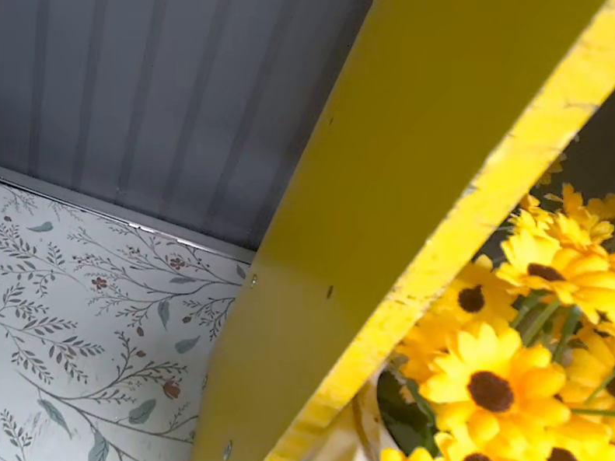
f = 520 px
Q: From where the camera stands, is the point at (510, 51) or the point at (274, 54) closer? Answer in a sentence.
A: Looking at the point at (510, 51) and the point at (274, 54), the camera sits closer to the point at (510, 51).
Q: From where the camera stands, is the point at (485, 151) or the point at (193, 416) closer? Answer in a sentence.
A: Looking at the point at (485, 151) and the point at (193, 416), the camera sits closer to the point at (485, 151).
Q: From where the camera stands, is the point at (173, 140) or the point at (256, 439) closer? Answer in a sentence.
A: Looking at the point at (173, 140) and the point at (256, 439), the camera sits closer to the point at (256, 439).
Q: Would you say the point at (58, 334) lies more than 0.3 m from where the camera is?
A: yes
